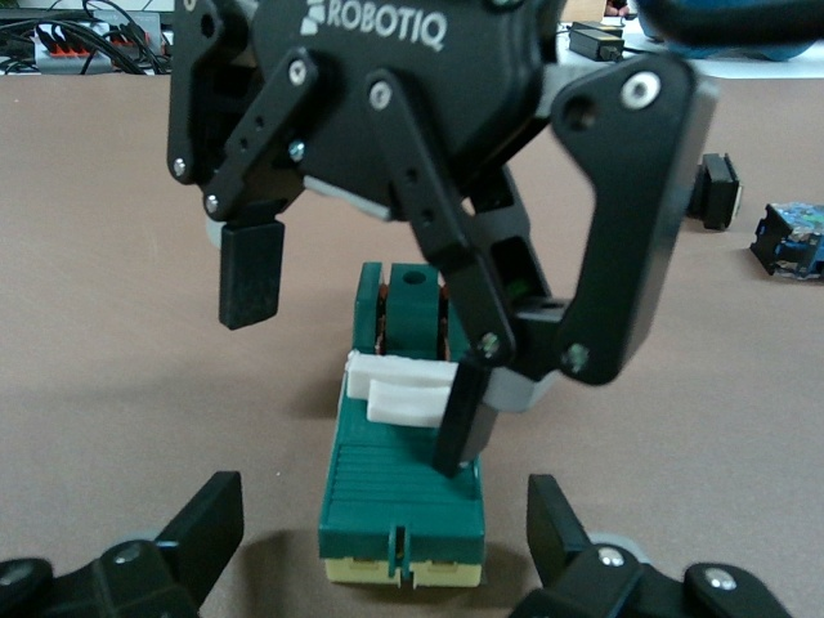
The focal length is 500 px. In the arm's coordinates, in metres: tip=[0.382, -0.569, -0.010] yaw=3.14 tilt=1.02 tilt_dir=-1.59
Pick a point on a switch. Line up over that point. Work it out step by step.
Switch: at (402, 484)
Where the gripper would land: (384, 503)
Offset right in the image ≈ 0.006 m
Offset up in the image ≈ -0.014 m (measured parallel to the ground, though from here the point appears above the landing spot)
Image right, in the arm's axes = (cos(yaw), sin(yaw)) = (cos(3.14), sin(3.14)) = (-1.000, 0.002)
Image up, in the arm's axes = (-sin(yaw), cos(yaw)) = (-0.002, -1.000)
Move = offset right · image right + offset up · image up = 0.006 · (-1.000, 0.002) + (-0.014) · (-0.002, -1.000) = (-0.006, 0.014) m
New position = tip + move = (0.382, -0.569) + (-0.006, 0.014) = (0.376, -0.555) m
Length of the move = √((-0.006)² + 0.014²) = 0.015 m
Lined up to begin with (within 0.02 m)? 0.015 < 0.02, so yes
